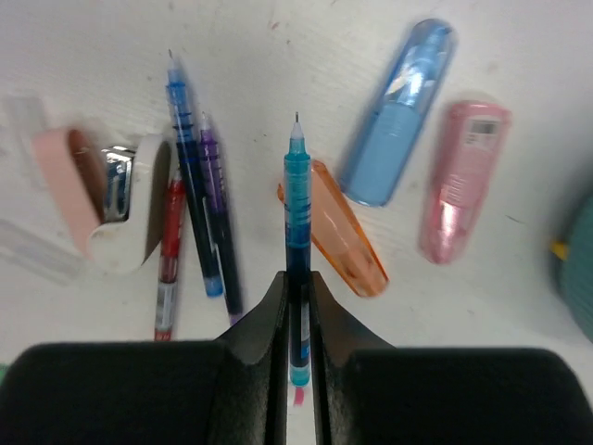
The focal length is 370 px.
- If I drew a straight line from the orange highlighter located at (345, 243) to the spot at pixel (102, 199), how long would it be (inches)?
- The distance is about 4.6in.
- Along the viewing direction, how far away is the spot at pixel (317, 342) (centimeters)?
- Roughly 8.2cm from the viewpoint.
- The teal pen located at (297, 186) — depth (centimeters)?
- Somewhere near 12.1cm.
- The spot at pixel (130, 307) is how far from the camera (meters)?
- I'd estimate 0.208m.
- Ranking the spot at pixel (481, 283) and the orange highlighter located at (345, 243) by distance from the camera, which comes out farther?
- The spot at pixel (481, 283), I'd say.
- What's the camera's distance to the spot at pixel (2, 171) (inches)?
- 6.8in.
